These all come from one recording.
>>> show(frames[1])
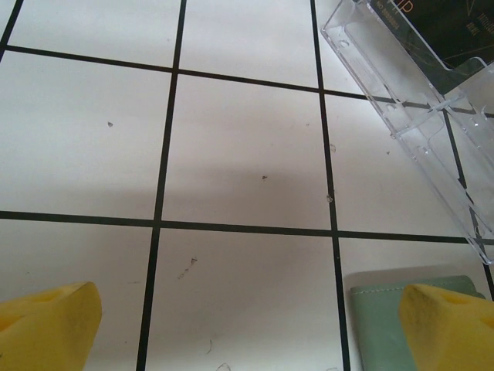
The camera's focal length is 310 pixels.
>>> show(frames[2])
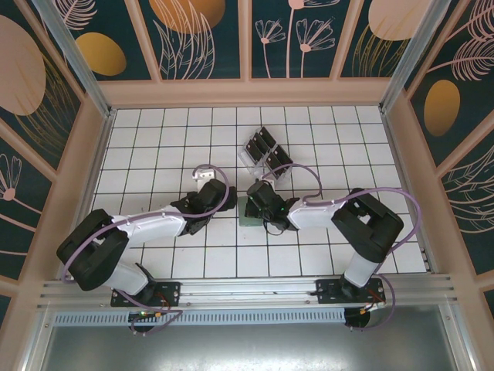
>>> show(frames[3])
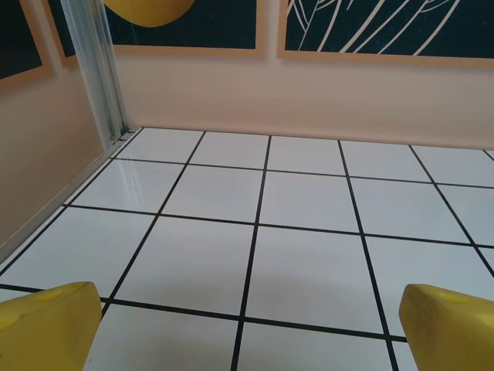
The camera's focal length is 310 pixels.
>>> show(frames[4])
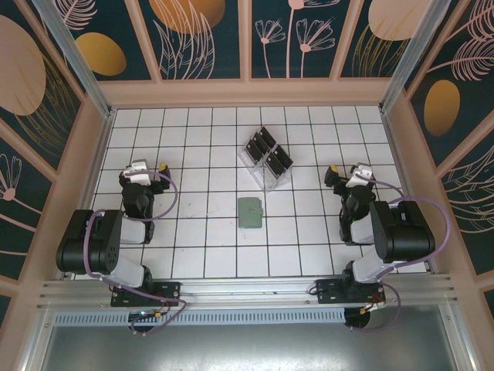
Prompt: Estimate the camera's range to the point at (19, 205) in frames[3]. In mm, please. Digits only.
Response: 333

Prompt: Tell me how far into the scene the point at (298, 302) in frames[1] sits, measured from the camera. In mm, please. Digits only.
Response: 159

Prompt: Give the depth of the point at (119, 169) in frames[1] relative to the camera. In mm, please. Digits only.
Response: 165

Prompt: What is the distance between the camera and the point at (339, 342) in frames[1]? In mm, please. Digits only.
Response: 155

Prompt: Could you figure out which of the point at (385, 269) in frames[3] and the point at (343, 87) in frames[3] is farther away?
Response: point at (343, 87) in frames[3]

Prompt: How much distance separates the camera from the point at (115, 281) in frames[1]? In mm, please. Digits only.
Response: 146

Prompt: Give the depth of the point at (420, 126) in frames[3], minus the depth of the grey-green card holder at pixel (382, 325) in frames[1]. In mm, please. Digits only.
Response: 299

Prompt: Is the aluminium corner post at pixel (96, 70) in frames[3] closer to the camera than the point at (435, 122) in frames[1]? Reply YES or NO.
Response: NO.

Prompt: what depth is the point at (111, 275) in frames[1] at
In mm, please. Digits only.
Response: 147

